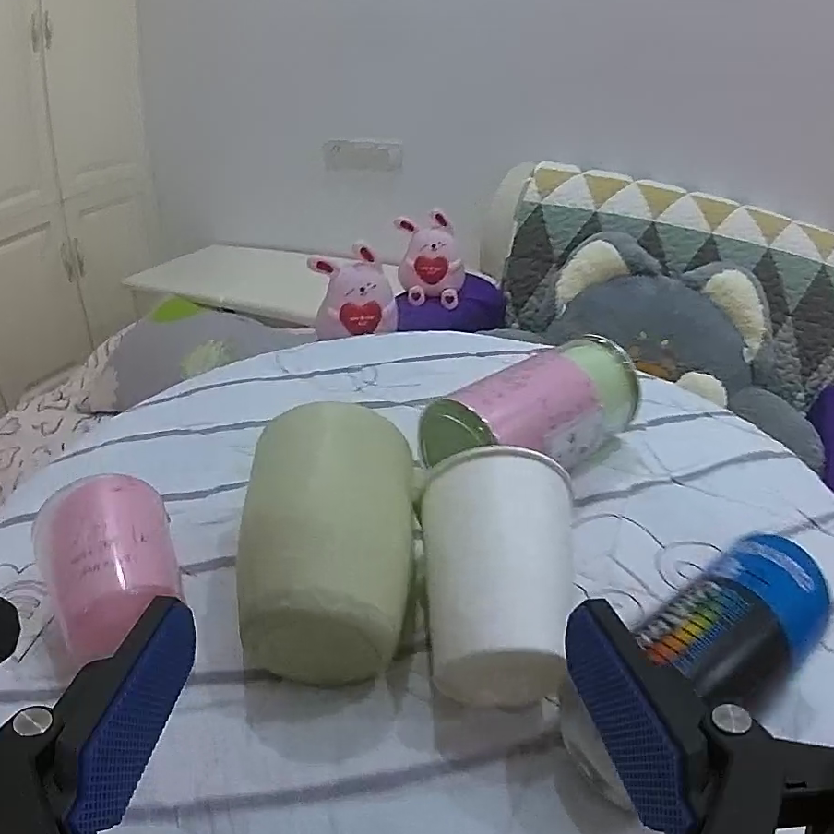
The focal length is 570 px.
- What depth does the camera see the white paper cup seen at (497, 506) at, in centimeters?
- The camera is 21 cm from the white paper cup seen at (497, 506).
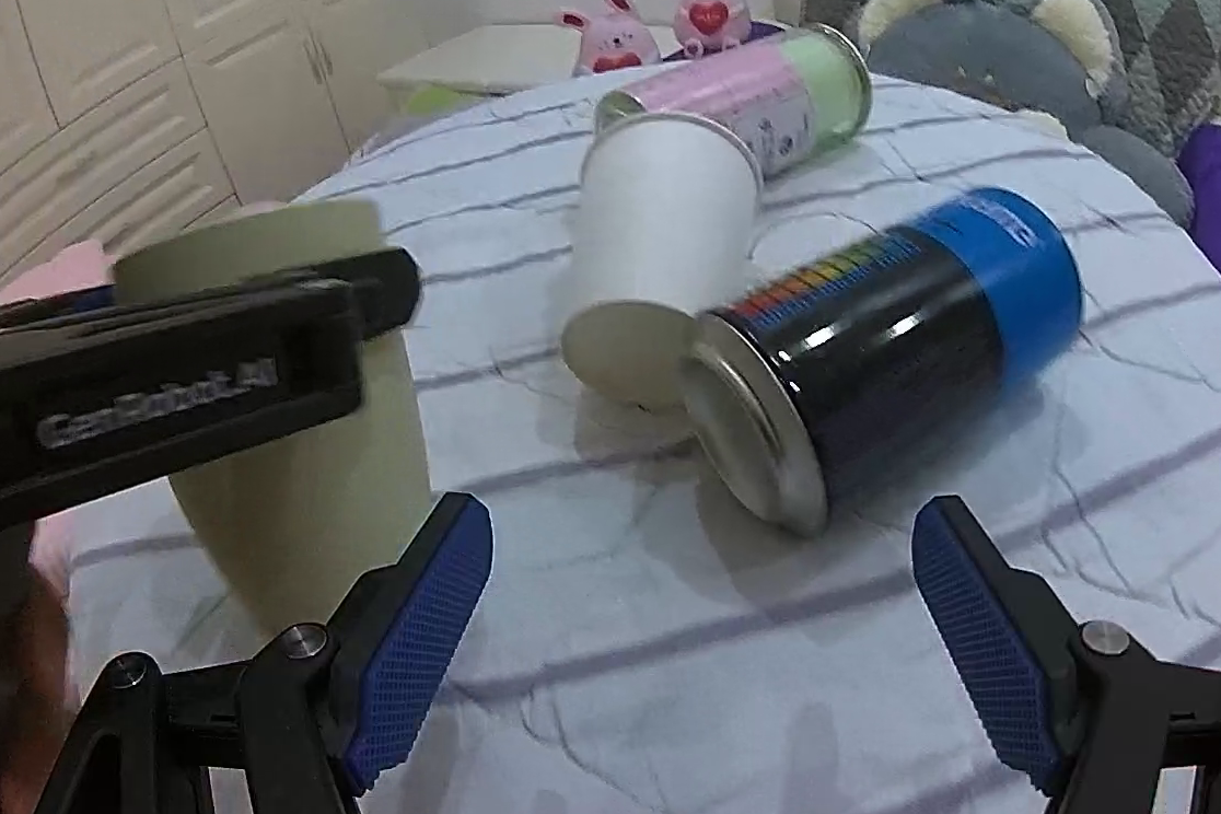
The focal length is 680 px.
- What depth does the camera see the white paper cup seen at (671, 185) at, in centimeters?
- The camera is 22 cm from the white paper cup seen at (671, 185).
